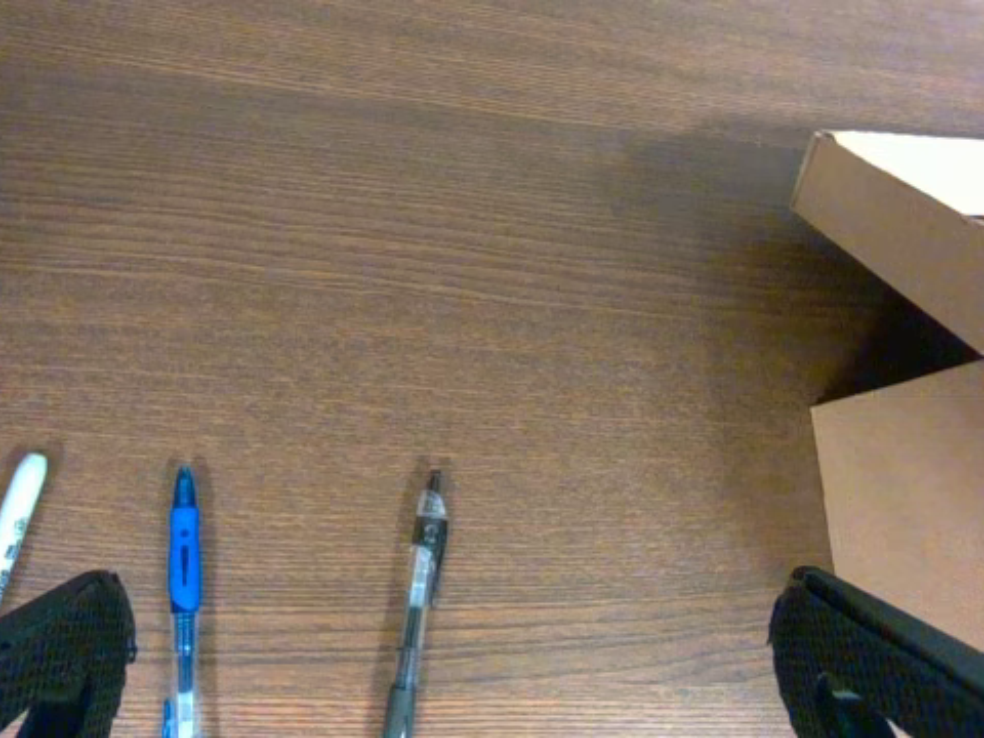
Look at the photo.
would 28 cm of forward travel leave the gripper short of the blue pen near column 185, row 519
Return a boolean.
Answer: False
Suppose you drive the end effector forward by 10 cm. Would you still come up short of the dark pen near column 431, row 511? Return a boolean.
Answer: True
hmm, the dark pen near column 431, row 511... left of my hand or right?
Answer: left
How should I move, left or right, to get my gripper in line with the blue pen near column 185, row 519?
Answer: left
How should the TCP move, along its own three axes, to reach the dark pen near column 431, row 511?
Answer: Left 1.3 cm / down 10.8 cm / forward 16.0 cm
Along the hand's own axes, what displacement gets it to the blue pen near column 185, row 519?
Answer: Left 11.1 cm / down 9.9 cm / forward 14.3 cm
